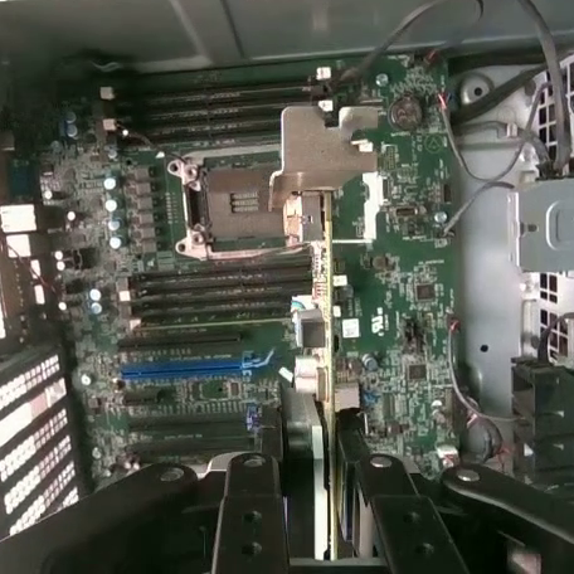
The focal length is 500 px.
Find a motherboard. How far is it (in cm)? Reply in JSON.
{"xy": [210, 291], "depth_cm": 35.4}
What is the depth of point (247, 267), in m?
0.35
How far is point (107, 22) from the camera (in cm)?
25.7
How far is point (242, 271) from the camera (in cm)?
35.1
